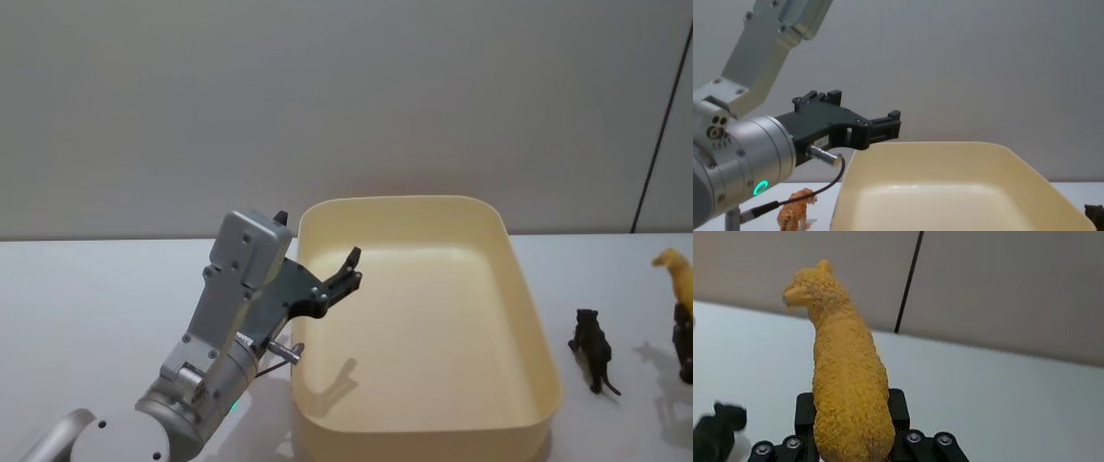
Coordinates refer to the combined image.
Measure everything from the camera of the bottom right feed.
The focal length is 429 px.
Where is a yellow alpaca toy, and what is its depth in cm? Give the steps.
Location: (844, 365)
Opposite edges: (812, 384), (885, 368)
Span in pixels = √((885 - 812)² + (384 - 368)²) = 75 px
Physical span ≈ 2.9 cm
Depth = focal length × physical span / span in pixels = 429 × 2.9 / 75 = 16.6 cm
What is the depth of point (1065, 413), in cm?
36.9
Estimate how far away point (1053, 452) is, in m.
0.325
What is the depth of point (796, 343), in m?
0.402
